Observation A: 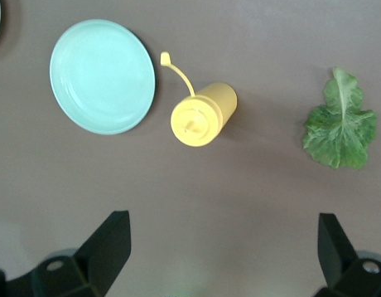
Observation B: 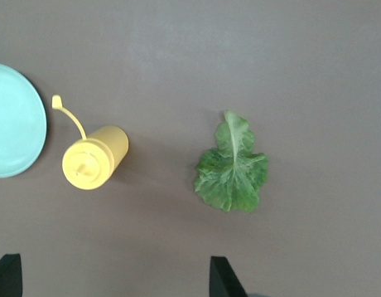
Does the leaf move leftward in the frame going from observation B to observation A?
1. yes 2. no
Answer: 2
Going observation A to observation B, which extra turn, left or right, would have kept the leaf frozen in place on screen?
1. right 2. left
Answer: 2
